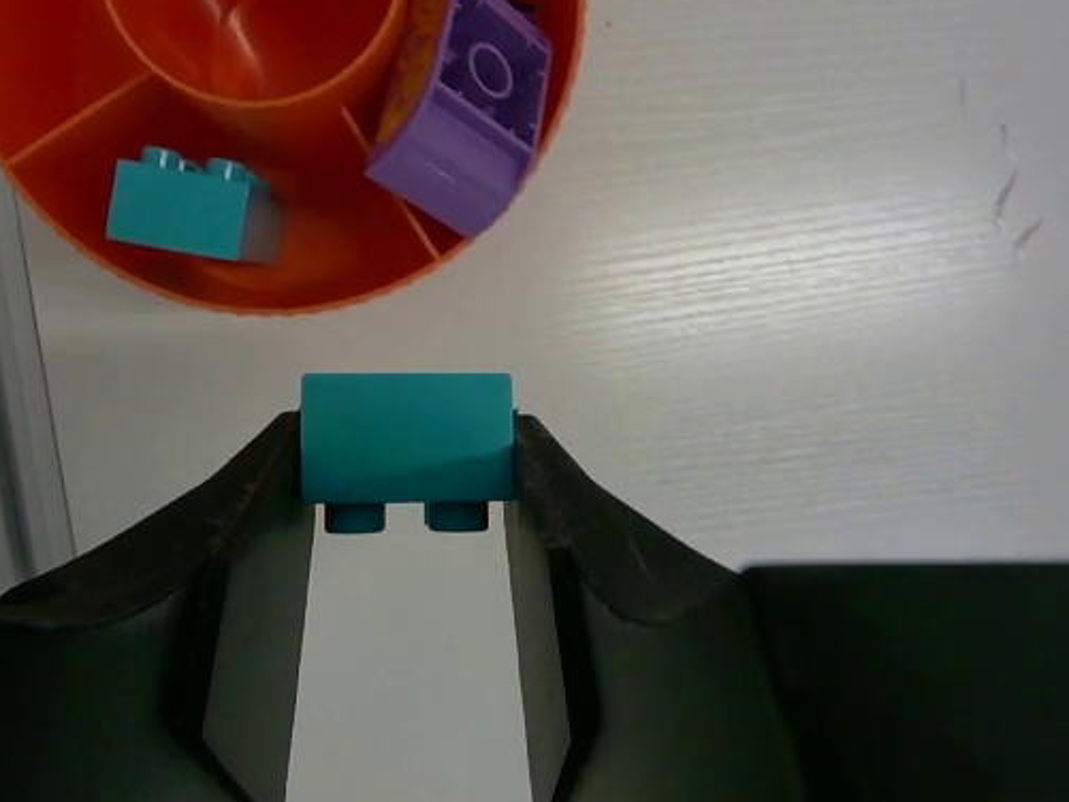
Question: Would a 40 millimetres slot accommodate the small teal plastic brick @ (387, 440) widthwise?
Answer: yep

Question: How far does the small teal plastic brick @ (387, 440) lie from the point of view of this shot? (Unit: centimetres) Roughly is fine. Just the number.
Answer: 12

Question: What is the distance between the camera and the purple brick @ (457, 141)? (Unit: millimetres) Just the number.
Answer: 176

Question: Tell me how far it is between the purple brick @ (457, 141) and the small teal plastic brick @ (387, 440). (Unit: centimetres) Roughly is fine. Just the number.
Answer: 8

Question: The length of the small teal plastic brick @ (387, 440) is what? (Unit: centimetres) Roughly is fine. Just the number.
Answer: 3

